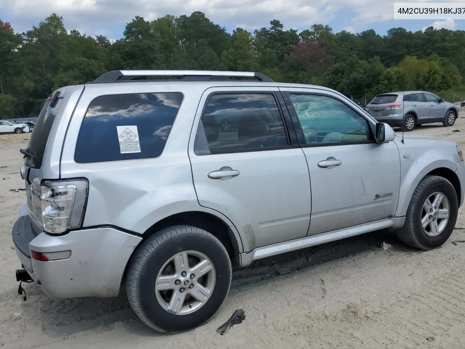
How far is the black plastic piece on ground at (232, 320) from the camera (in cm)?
359.4
